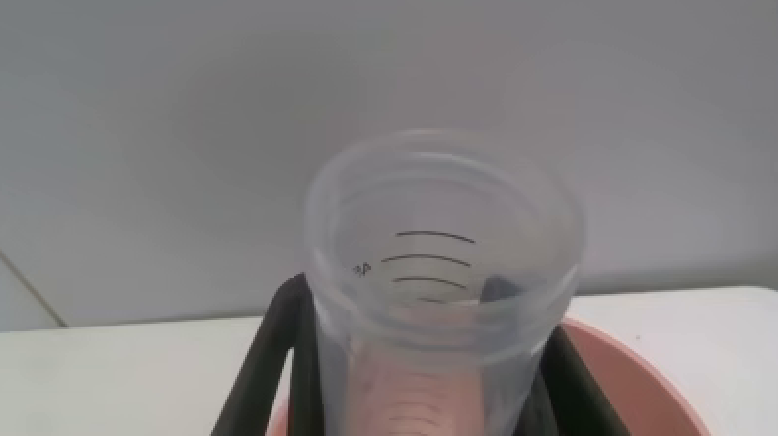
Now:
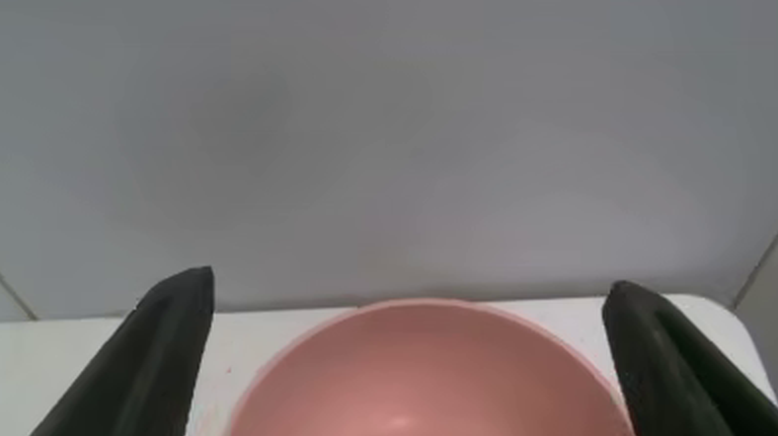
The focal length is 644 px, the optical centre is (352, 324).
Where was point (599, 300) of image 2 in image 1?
[660, 295]
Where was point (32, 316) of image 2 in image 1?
[61, 323]
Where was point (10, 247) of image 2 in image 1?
[34, 252]
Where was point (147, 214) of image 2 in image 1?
[172, 214]
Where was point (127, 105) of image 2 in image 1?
[147, 100]
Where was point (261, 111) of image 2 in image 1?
[290, 101]
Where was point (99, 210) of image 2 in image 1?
[123, 211]
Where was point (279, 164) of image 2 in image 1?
[310, 158]
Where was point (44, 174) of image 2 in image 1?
[65, 175]
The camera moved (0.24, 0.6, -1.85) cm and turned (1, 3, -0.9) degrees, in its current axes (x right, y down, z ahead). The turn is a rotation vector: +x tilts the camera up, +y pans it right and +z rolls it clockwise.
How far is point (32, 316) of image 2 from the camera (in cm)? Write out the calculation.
Same point in image 1: (61, 323)
Lens distortion: small
Corrected for the turn = (61, 323) rotated by (-1, -3, 0.9) degrees = (19, 329)
Parallax in x = 19 - 32 = -13 px
Pixels from centre = 19 - 352 = -333 px
Depth = (focal length · move right - pixels from centre · move ahead) / parallax = (644 · 0.24 - (-333) · (-1.85)) / (-13) = (154.56 - 616.05) / (-13) = -461.49 / (-13) = 35.5 cm
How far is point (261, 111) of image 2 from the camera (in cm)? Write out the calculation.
Same point in image 1: (290, 101)
Lens distortion: small
Corrected for the turn = (290, 101) rotated by (-1, -3, 0.9) degrees = (260, 111)
Parallax in x = 260 - 261 = -1 px, too small to triangulate
Estimated depth ≈ 25.1 cm
